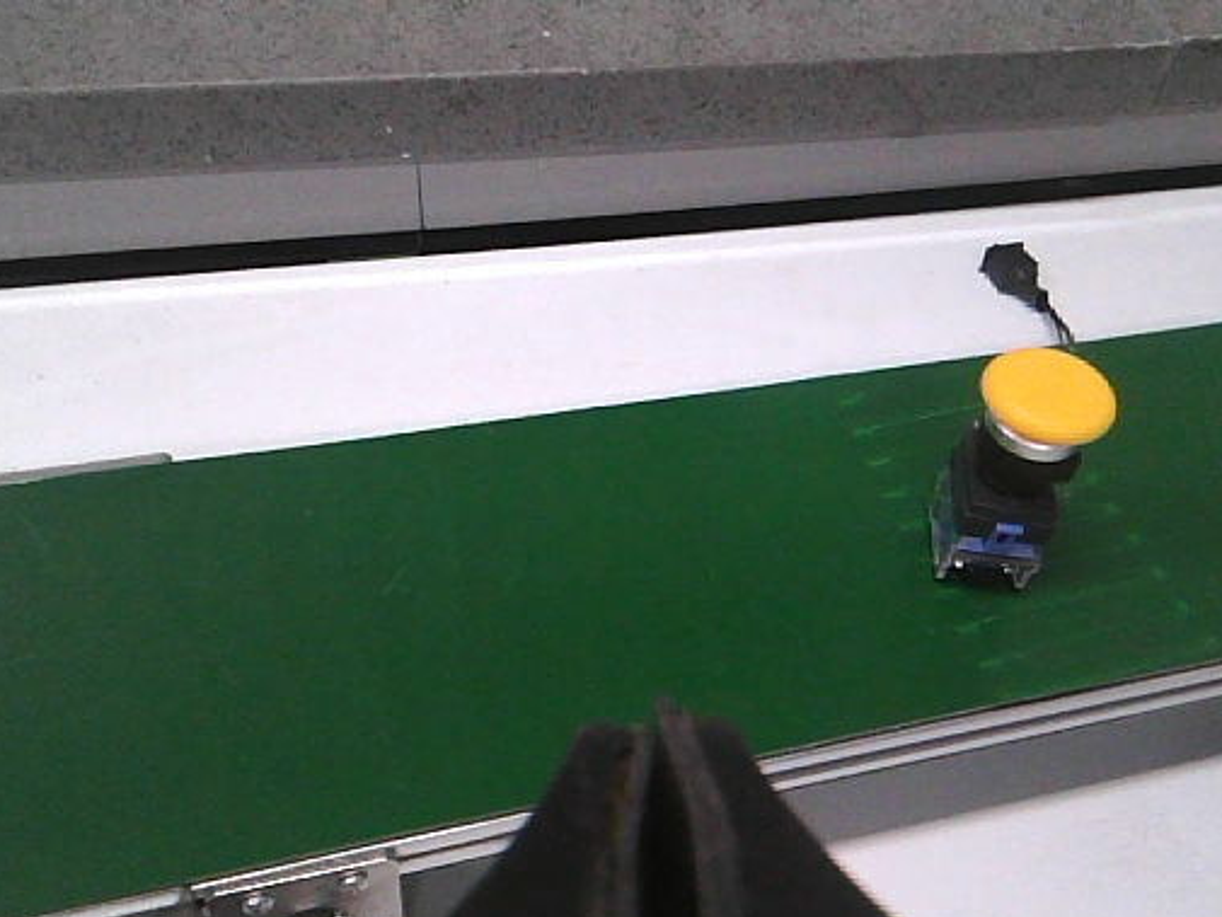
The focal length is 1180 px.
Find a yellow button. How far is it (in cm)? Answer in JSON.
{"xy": [1044, 393], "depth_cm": 33.5}
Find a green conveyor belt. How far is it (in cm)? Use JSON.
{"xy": [177, 671], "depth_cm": 34.4}
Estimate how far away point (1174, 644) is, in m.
0.377
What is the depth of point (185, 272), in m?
0.561
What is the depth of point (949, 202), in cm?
64.1
